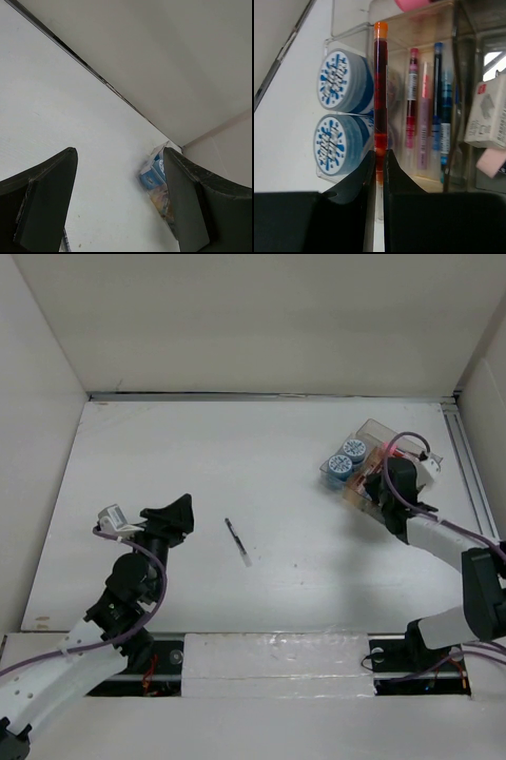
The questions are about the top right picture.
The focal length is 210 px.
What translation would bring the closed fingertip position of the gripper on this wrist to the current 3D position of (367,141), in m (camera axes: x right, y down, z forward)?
(-0.014, -0.005, 0.055)

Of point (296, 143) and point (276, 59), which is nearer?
point (296, 143)

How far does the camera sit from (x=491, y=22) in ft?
0.567

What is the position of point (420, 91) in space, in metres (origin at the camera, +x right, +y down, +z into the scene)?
(0.045, -0.039, 0.229)

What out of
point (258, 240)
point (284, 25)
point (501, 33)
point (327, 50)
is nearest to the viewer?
point (258, 240)

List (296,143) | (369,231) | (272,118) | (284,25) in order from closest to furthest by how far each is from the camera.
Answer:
(369,231) < (296,143) < (284,25) < (272,118)

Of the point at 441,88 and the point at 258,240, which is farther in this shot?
the point at 441,88

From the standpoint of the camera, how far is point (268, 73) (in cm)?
51.1

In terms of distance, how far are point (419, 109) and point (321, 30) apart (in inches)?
9.87

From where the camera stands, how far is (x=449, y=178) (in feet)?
0.470

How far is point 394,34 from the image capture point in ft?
0.681

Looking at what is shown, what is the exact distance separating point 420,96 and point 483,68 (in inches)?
2.70

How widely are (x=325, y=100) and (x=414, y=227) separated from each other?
0.207m

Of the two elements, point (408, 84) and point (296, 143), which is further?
point (296, 143)

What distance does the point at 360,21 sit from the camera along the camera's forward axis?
30.4 centimetres

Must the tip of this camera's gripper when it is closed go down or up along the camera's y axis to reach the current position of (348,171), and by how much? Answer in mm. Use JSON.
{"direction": "down", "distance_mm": 24}

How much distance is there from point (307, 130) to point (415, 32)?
260 mm

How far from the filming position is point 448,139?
200 millimetres

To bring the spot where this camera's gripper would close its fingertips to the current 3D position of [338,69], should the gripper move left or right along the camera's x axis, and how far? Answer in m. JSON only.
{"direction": "left", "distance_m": 0.043}

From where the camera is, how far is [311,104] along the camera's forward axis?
0.373 metres

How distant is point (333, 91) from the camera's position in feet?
0.696

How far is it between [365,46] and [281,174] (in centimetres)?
34.2

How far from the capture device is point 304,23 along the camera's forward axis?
1.337ft

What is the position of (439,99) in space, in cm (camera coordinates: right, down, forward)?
(6.0, -2.6, 20.9)

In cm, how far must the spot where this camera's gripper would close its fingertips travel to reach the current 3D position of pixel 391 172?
5.0

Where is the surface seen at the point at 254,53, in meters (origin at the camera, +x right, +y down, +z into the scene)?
(-0.275, -0.159, 0.464)

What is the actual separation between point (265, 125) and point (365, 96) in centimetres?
38.2
